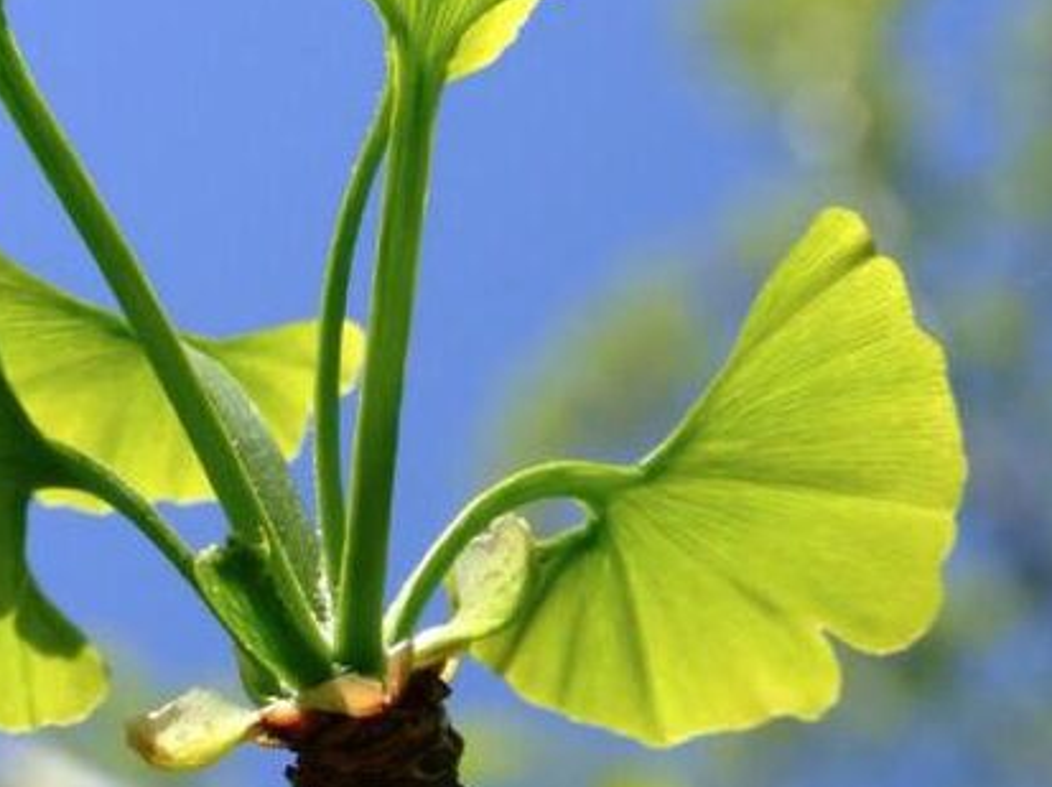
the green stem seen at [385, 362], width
Around 2 mm
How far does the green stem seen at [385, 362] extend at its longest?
Around 29 mm
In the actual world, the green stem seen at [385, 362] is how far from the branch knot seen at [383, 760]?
Around 19 mm
